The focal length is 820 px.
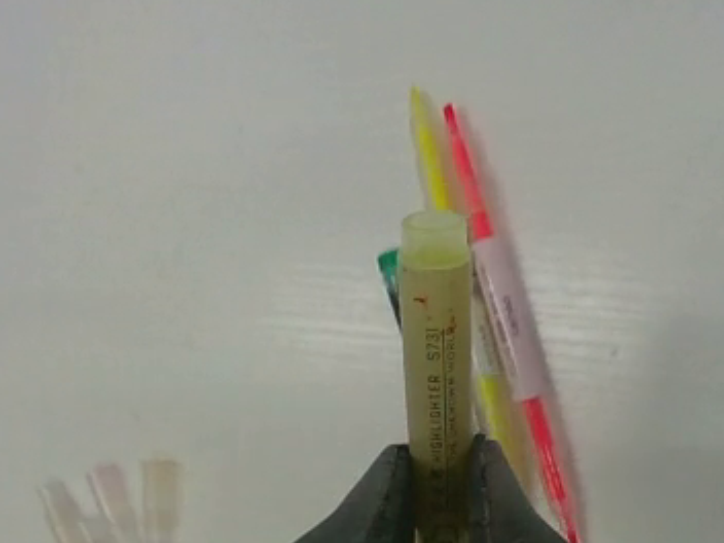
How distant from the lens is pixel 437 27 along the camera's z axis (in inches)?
10.55

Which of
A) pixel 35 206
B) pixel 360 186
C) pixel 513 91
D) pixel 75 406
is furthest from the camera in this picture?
pixel 35 206

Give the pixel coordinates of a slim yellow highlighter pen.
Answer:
(432, 330)

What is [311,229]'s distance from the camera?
283mm

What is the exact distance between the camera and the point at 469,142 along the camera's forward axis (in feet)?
0.84

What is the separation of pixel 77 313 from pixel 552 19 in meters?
0.21

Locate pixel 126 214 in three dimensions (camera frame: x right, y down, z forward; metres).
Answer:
(-0.088, -0.021, 0.327)

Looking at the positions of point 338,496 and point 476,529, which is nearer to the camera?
point 476,529

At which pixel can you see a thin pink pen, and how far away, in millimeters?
[509, 319], 243 millimeters

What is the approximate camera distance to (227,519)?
28.8 cm

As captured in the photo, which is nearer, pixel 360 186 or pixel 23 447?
pixel 360 186

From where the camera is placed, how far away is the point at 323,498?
269mm

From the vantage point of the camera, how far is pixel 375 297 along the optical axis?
0.27m

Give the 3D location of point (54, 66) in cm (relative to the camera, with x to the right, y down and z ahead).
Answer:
(-12.2, -8.1, 35.5)

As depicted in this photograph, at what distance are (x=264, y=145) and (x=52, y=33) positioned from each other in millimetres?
120

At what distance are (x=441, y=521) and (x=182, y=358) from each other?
0.20m

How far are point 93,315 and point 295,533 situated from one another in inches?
4.81

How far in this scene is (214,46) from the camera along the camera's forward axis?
0.31m

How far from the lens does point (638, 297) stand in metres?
0.22
